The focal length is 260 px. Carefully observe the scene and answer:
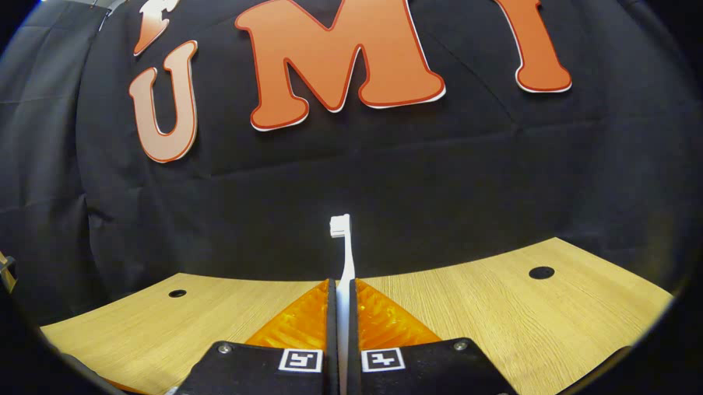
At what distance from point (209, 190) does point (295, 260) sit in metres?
0.27

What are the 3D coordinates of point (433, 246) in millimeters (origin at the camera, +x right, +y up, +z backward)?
(166, -114, -478)

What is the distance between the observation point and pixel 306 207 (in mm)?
485

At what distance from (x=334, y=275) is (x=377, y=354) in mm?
487

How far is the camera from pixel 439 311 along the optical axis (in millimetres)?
352

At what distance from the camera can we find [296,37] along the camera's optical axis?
1.196 ft

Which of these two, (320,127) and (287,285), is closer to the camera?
(320,127)

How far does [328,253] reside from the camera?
0.52 metres

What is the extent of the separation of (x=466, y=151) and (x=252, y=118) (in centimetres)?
40.8

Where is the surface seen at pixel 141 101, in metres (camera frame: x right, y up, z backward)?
(-0.581, 0.285, -0.451)

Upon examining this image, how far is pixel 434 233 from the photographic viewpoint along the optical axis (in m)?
0.47

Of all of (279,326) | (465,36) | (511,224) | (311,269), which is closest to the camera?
(279,326)

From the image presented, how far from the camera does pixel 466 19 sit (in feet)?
1.02

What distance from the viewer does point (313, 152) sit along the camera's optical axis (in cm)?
44.3

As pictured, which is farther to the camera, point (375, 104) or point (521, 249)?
point (521, 249)

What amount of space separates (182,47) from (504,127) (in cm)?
74.6

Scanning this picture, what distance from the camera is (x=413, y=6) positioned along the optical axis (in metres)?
0.32

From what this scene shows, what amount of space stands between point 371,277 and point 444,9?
644 mm

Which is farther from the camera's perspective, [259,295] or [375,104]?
[259,295]

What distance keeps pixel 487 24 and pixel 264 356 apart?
57.1 cm

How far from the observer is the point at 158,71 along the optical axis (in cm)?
42.2

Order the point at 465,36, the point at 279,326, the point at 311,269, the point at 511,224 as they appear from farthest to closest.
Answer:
1. the point at 311,269
2. the point at 511,224
3. the point at 465,36
4. the point at 279,326

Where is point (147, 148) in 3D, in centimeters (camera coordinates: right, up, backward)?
(-55.4, 13.5, -49.6)
